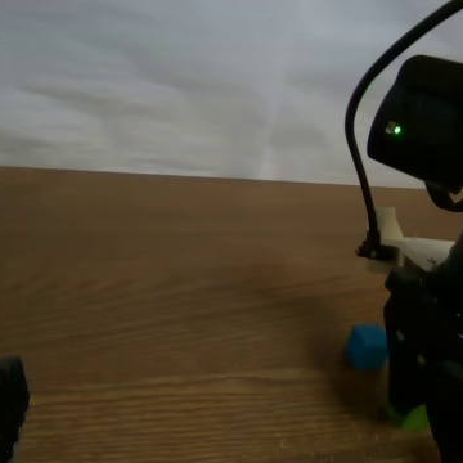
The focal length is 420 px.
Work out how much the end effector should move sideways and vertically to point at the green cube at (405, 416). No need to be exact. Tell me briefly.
Needs 0.13 m right and 0.18 m down to point at the green cube at (405, 416).

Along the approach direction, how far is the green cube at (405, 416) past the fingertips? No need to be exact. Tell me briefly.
Roughly 0.15 m.

